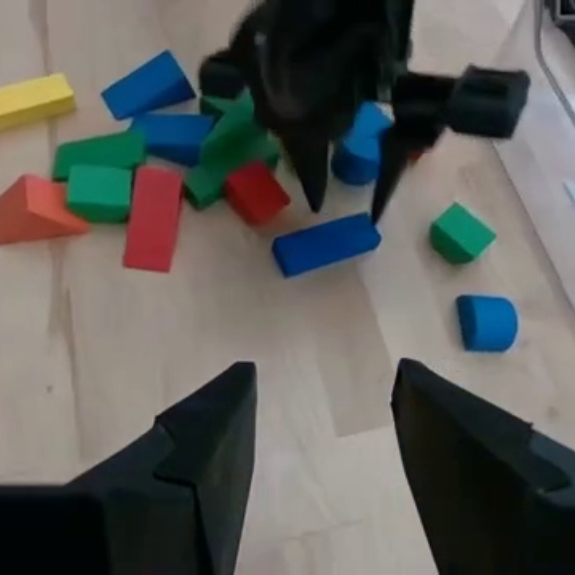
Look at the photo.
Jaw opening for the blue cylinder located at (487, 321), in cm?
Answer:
3.7 centimetres
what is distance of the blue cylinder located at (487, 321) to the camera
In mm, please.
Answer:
335 millimetres
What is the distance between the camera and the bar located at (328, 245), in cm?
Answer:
34.6 centimetres
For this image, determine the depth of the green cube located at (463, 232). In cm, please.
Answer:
36.1 centimetres
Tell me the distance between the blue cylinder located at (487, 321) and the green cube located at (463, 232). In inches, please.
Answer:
2.6 inches
